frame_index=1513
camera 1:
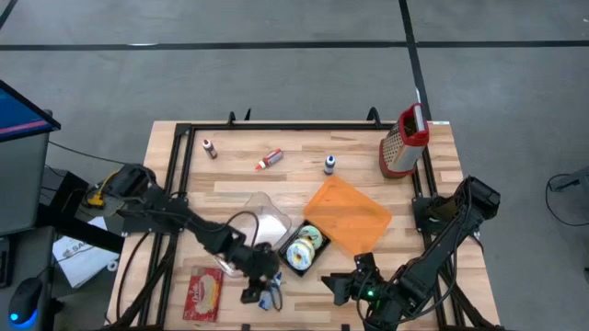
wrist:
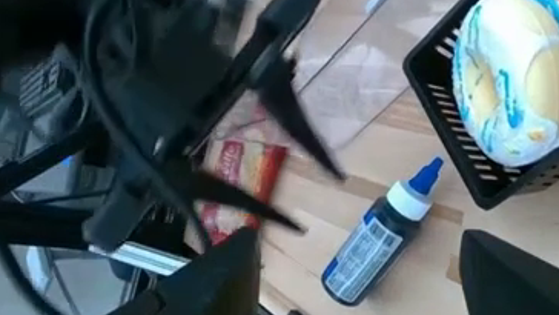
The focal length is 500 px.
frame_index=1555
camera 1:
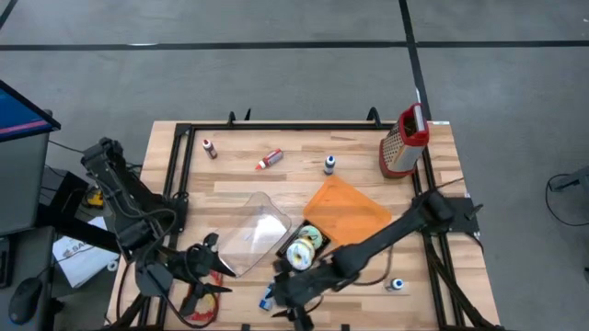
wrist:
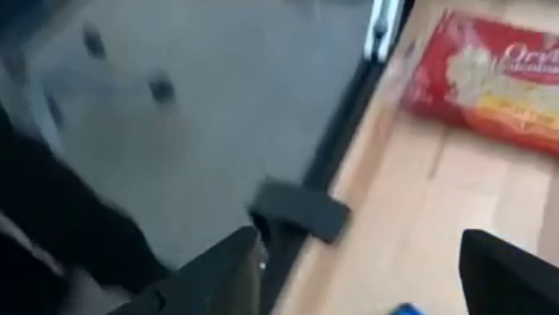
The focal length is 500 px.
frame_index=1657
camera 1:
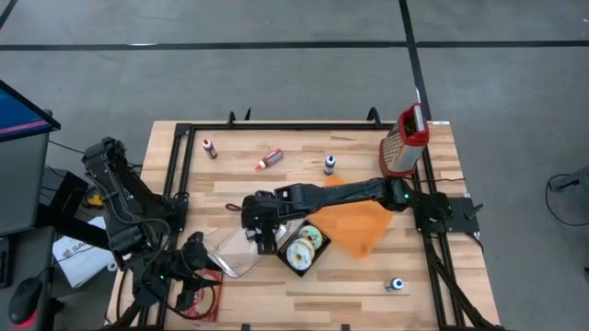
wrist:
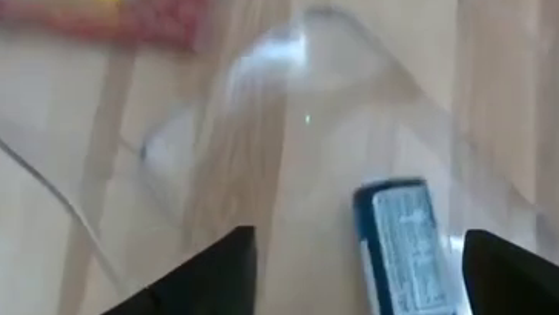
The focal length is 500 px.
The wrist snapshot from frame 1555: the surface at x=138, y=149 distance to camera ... 38.2 cm
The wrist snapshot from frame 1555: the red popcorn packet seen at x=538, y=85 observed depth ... 32.6 cm
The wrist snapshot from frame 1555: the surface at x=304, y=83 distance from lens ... 38.6 cm
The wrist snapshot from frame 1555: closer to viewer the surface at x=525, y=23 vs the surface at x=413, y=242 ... the surface at x=413, y=242
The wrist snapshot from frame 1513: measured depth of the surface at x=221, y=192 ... 27.7 cm
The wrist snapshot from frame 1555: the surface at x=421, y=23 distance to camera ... 40.1 cm
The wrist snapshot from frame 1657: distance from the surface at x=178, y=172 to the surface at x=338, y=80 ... 9.8 cm
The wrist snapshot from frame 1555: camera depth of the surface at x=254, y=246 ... 9.7 cm
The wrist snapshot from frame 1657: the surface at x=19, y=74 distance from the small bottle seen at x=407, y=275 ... 24.1 cm
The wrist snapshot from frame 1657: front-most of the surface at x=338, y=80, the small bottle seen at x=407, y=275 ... the small bottle seen at x=407, y=275
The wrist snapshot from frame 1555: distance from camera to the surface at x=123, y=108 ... 41.2 cm
